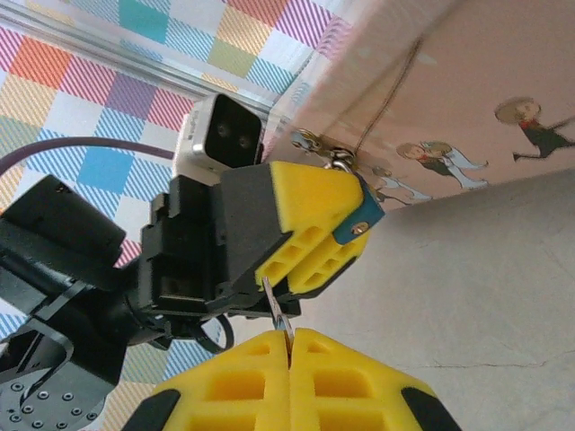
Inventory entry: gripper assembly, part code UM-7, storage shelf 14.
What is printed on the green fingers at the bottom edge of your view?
Those fingers are yellow, and no print is visible.

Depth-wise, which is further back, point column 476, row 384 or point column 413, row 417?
point column 476, row 384

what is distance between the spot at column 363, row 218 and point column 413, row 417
0.103 m

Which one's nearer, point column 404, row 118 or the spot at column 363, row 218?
point column 404, row 118

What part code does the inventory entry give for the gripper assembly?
The part code given for the gripper assembly is UM-7.

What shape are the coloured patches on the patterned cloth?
The coloured patches on the cloth are squares.

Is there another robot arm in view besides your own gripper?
Yes, there is another robot arm in view, mostly black.

